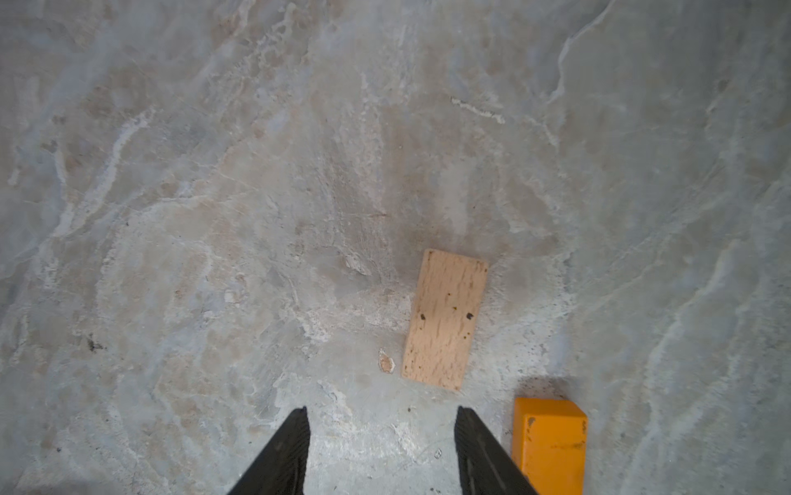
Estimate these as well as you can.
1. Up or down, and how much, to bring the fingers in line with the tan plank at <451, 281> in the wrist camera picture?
24 mm up.
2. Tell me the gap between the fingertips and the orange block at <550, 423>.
90 mm.
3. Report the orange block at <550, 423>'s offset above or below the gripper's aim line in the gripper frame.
32 mm down.
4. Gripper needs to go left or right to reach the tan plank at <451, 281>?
Right.
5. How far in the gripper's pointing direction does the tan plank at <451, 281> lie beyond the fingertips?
51 mm.
